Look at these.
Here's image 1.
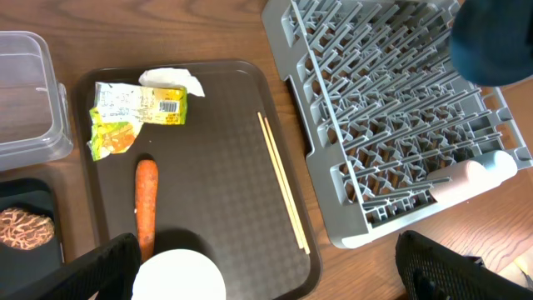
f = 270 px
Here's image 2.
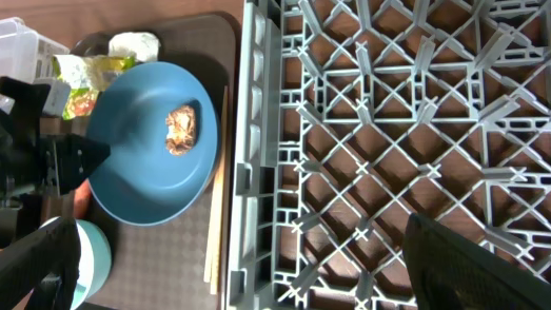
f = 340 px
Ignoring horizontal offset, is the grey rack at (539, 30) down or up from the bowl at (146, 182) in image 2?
up

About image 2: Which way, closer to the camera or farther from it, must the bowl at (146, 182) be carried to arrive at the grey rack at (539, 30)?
closer

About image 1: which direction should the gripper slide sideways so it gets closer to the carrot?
left

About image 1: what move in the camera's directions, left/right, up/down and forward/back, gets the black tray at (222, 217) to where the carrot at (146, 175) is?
left by 9.6 cm / up by 6.7 cm / back by 4.5 cm

